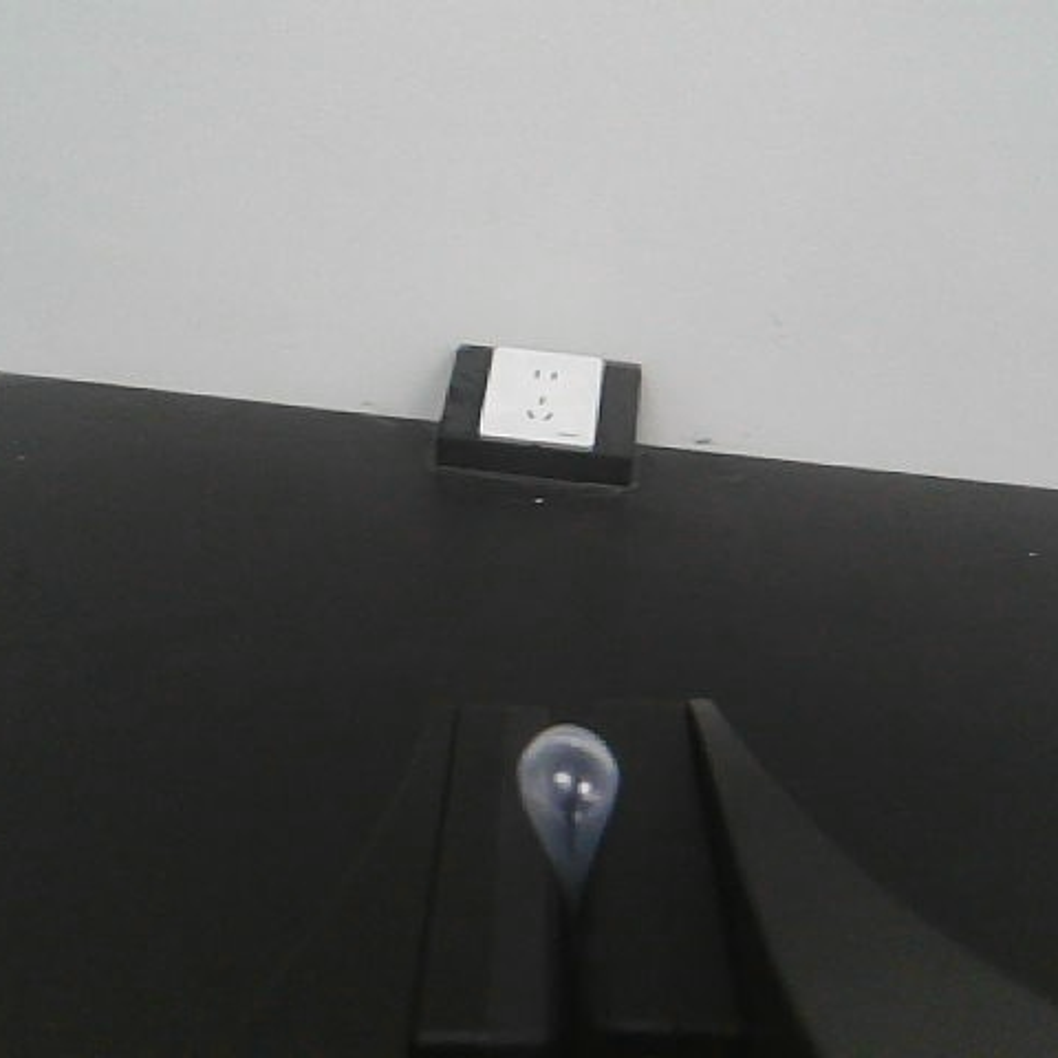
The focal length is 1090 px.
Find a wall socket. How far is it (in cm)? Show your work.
Position in the image: (543, 395)
Endpoints: (485, 391), (599, 405)
Apparent size = √((599 - 485)² + (405 - 391)²) = 115 px
True size ≈ 8.5 cm
Distance = focal length · true size / apparent size = 1090 · 8.5 / 115 = 80.6 cm
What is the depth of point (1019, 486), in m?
0.856
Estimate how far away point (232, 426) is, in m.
0.822
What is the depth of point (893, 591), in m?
0.681
